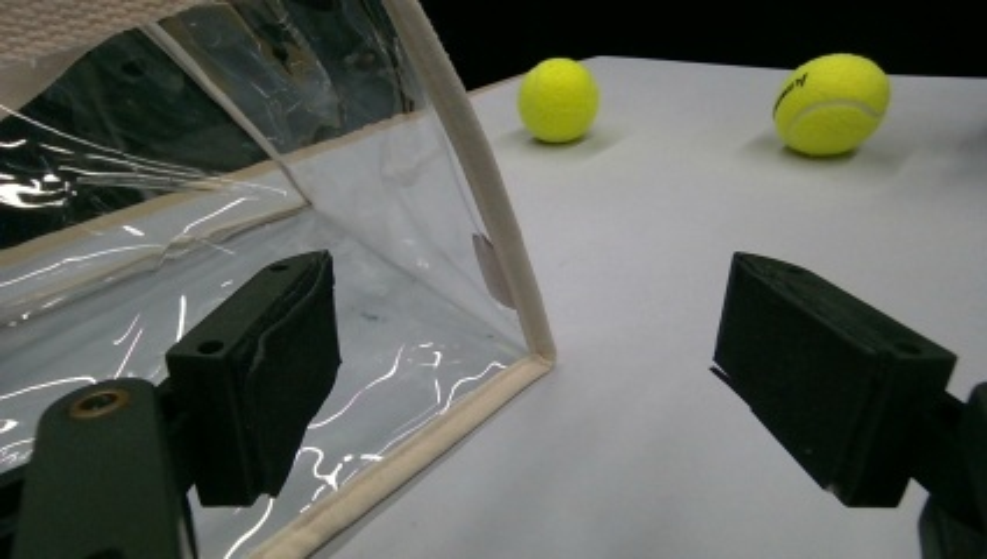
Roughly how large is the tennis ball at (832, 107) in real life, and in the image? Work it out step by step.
Physical size ≈ 6.5 cm
Edge pixels: (832, 54), (832, 154)
Size in pixels = 154 − 54 = 100 px
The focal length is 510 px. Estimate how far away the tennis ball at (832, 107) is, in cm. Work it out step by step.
Distance from the camera = focal length × physical size / size in pixels = 510 × 6.5 / 100 = 33.1 cm
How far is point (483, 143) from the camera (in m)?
0.12
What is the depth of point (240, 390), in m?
0.07
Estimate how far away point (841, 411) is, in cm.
7.1
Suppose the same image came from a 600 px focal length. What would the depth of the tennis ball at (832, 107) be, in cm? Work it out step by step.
Distance from the camera = focal length × physical size / size in pixels = 600 × 6.5 / 100 = 39.0 cm
